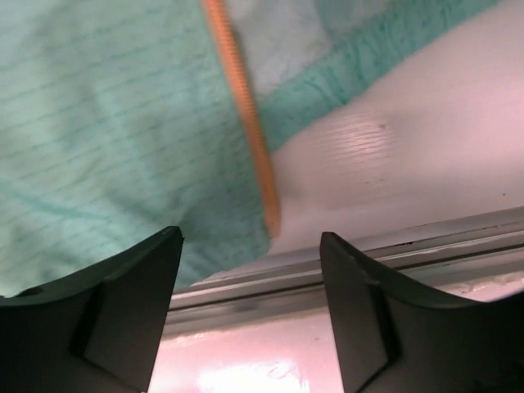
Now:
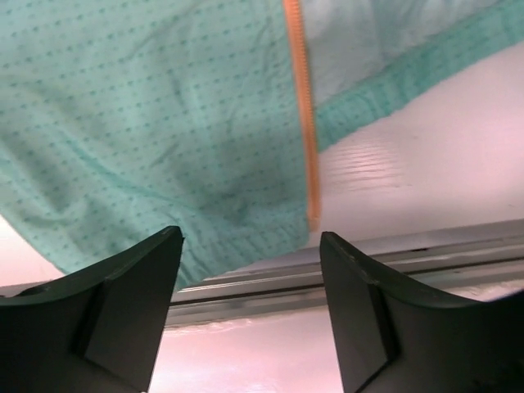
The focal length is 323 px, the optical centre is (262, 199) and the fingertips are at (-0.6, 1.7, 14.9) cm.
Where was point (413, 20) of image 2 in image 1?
out of view
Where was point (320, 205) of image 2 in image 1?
[280, 209]
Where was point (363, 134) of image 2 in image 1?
[322, 127]
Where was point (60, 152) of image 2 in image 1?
out of view
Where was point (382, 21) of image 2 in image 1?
out of view
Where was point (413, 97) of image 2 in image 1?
[374, 80]
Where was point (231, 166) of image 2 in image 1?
[166, 177]
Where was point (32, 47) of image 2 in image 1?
out of view
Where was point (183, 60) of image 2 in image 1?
[83, 60]
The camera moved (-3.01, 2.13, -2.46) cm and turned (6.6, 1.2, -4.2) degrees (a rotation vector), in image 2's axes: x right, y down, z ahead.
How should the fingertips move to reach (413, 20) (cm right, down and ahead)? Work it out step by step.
Same point in image 1: out of view, so can't triangulate
Depth by eye ~ 14.3 cm
Right of the camera ~ 6.8 cm
Down from the camera ~ -8.1 cm
Offset = (right, down, depth) - fingertips = (6.8, -8.1, 14.3) - (-0.6, 1.7, 14.9) = (7.4, -9.8, -0.6) cm
Between the fingers? no
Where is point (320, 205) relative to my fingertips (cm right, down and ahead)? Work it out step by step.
Same point in image 1: (280, 209)
Lens distortion: small
With the camera's turn undone = (280, 209) rotated by (-6.6, -1.2, 4.2) degrees = (271, 248)
Disparity in x = 271 - 320 = -49 px
Pixels from centre = 271 - 262 = 9 px
Depth = (focal length * move right - pixels from centre * move ahead) / disparity = (323 * (-3.01) - 9 * (-2.46)) / (-49) = (-972.23 - (-22.14)) / (-49) = -950.09 / (-49) = 19.4 cm
Right of the camera = (x - centre x) * depth / focal length = (320 - 262) * 19.4 / 323 = 3.5 cm
Down from the camera = (y - centre y) * depth / focal length = (205 - 199) * 19.4 / 323 = 0.4 cm
Offset = (right, down, depth) - fingertips = (3.5, 0.4, 19.4) - (-0.6, 1.7, 14.9) = (4.1, -1.3, 4.5) cm
Between the fingers? no
